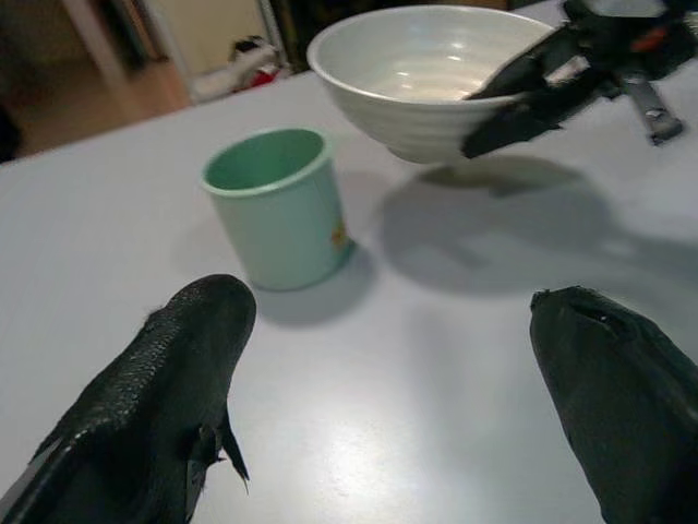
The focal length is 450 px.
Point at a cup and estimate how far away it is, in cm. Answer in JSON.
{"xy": [285, 218], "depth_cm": 25.2}
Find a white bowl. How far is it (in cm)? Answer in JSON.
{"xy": [398, 70], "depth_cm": 33.3}
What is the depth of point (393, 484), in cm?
20.0
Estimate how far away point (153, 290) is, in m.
0.330
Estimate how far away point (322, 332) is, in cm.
27.1
